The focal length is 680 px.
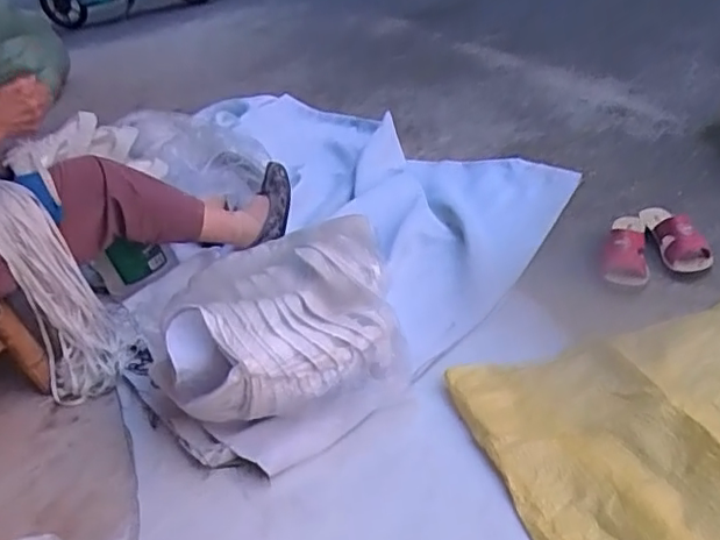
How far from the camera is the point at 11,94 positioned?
1085 millimetres

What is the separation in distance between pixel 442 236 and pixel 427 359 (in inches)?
17.55

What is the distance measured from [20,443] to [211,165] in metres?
0.821

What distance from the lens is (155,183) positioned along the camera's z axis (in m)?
1.446

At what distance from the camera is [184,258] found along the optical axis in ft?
5.225

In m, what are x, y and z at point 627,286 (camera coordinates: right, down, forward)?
(0.502, 0.032, 1.263)

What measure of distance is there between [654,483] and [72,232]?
3.897 feet

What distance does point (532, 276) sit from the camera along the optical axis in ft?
4.568

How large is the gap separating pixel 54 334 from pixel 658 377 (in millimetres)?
1068

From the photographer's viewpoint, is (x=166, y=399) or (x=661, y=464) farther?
(x=166, y=399)

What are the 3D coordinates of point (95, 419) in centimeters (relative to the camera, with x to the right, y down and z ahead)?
(-48.6, 27.5, 126.3)

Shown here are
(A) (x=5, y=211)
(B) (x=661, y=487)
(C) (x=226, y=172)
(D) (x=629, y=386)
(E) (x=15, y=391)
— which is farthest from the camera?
(C) (x=226, y=172)

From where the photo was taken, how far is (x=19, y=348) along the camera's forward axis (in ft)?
4.257

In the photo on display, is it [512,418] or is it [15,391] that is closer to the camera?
[512,418]

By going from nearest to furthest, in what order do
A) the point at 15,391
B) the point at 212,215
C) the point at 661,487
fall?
the point at 661,487 < the point at 15,391 < the point at 212,215

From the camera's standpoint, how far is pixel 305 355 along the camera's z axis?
1057mm

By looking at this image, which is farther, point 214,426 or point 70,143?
point 70,143

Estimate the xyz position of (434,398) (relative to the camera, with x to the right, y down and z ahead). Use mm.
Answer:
(120, 206, 1088)

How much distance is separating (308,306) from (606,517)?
0.534 meters

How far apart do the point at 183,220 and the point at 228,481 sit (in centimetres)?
59.9

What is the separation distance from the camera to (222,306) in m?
1.065

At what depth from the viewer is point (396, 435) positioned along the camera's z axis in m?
1.033

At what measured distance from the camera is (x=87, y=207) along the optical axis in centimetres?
141.0
